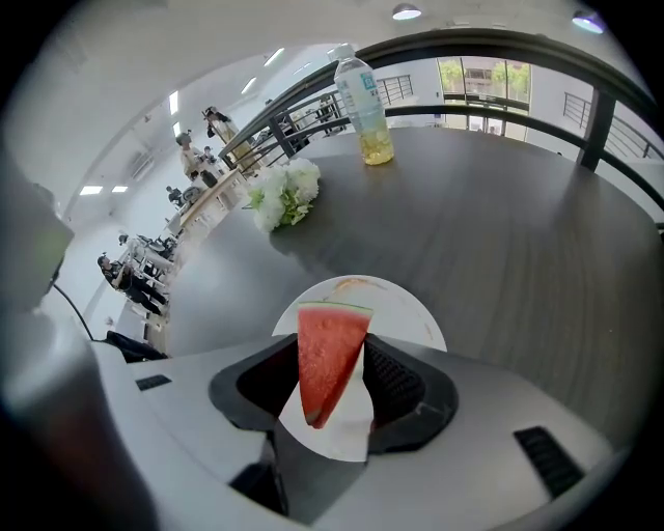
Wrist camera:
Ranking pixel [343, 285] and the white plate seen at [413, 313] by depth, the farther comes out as pixel [343, 285].
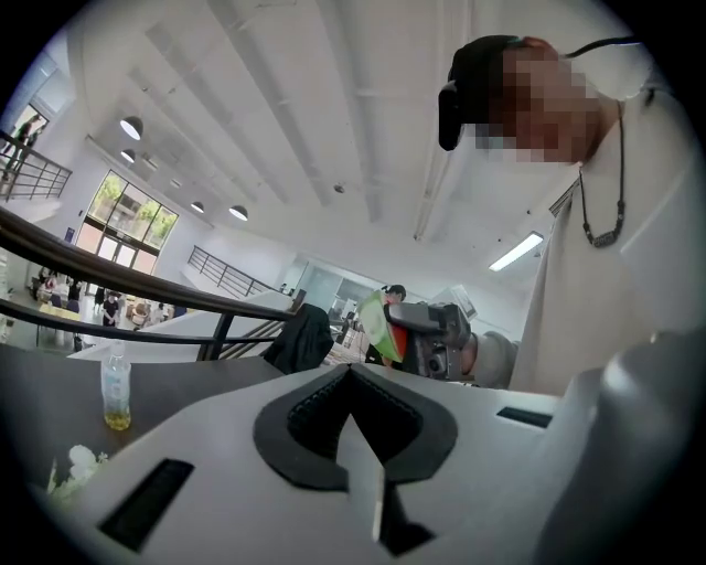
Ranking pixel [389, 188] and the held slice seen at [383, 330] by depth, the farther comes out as pixel [389, 188].
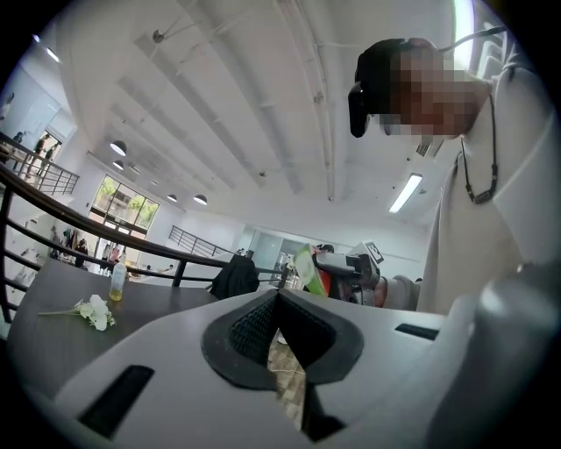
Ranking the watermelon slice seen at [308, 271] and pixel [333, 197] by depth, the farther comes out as pixel [333, 197].
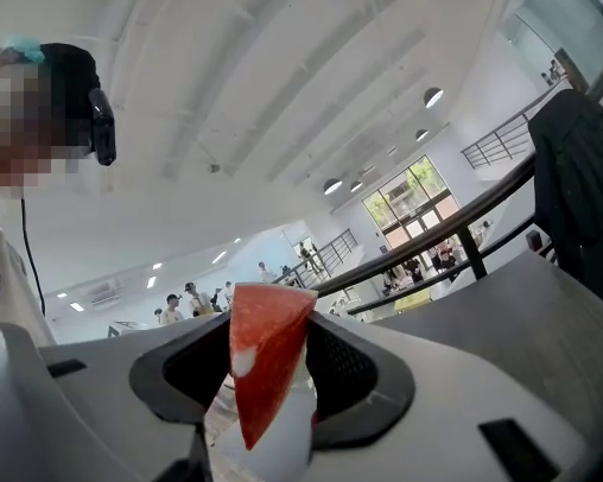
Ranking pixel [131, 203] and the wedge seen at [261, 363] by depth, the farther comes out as pixel [131, 203].
